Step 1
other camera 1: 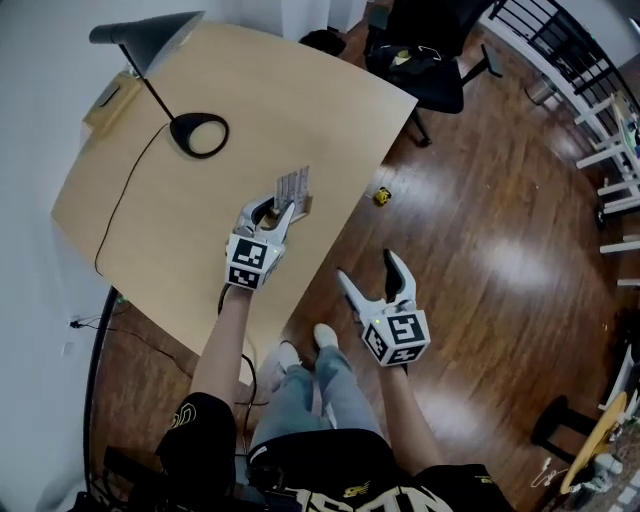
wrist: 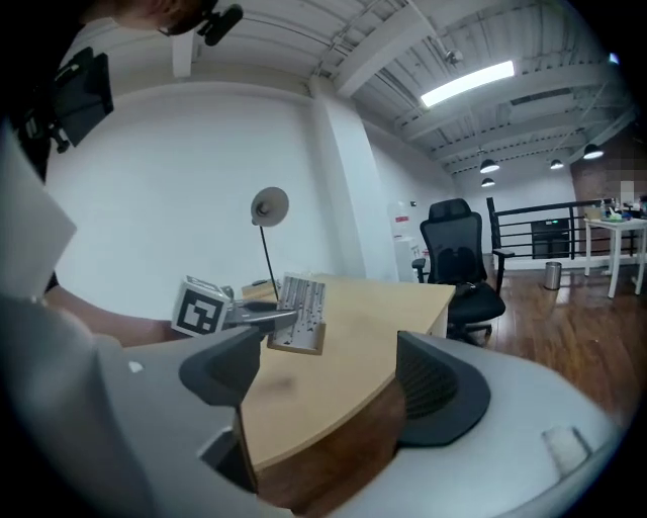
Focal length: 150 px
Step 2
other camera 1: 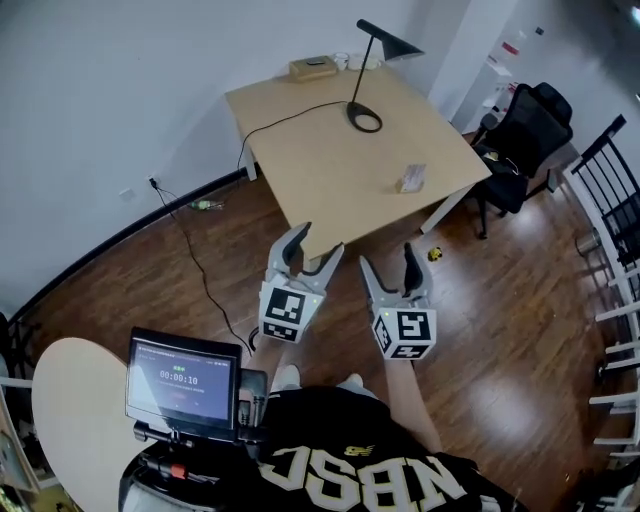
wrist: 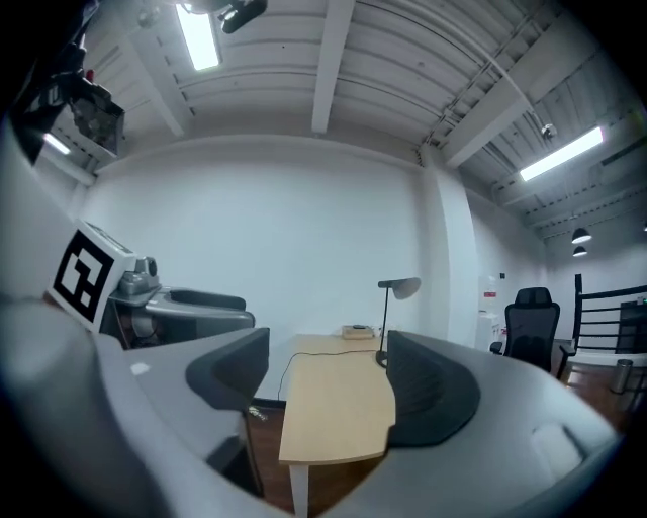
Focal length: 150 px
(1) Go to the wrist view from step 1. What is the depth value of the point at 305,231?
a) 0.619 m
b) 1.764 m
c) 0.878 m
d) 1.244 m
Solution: d
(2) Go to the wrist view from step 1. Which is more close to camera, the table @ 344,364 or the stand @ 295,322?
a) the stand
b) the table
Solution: a
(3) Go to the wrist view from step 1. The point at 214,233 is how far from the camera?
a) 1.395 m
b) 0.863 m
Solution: b
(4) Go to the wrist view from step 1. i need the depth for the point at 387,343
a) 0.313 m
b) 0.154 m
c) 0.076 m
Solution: a
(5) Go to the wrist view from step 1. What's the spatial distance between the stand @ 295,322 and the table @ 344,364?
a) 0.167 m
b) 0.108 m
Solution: a
